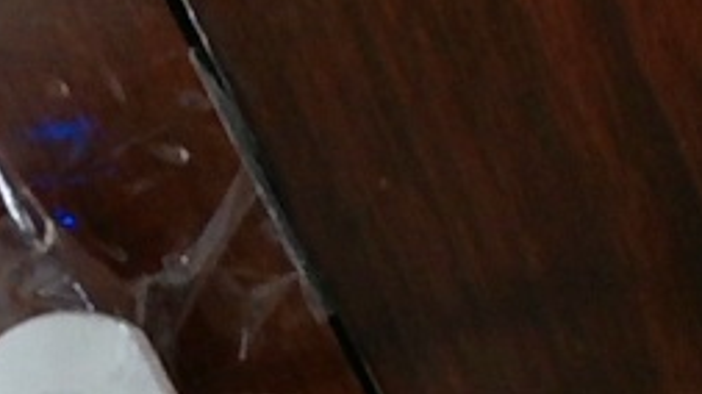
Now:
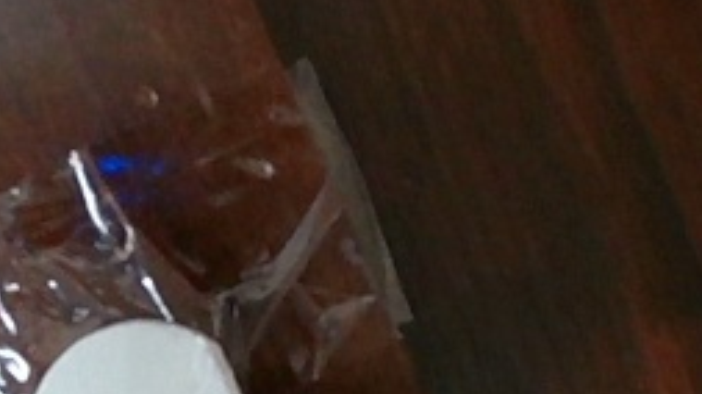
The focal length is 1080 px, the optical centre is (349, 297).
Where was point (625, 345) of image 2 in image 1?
[639, 362]
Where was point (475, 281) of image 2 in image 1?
[466, 298]
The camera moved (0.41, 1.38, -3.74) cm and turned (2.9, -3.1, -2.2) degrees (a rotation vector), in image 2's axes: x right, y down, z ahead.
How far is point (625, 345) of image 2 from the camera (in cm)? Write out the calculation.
Match in image 1: (639, 362)
Lens distortion: small
With the camera's turn undone = (639, 362) rotated by (-2.9, 3.1, 2.2) degrees = (700, 431)
Disparity in y = 431 - 345 = 86 px
Pixels from centre = 431 - 297 = 134 px
Depth = (focal length × move down - pixels from centre × move ahead) / disparity = (1080 × 1.38 - 134 × (-3.74)) / 86 = (1490.4 - (-501.16)) / 86 = 1991.56 / 86 = 23.2 cm
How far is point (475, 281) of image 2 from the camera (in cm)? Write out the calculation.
Match in image 1: (466, 298)
Lens distortion: small
With the camera's turn undone = (466, 298) rotated by (-2.9, 3.1, 2.2) degrees = (525, 359)
Disparity in y = 359 - 281 = 78 px
Pixels from centre = 359 - 297 = 62 px
Depth = (focal length × move down - pixels from centre × move ahead) / disparity = (1080 × 1.38 - 62 × (-3.74)) / 78 = (1490.4 - (-231.88)) / 78 = 1722.28 / 78 = 22.1 cm
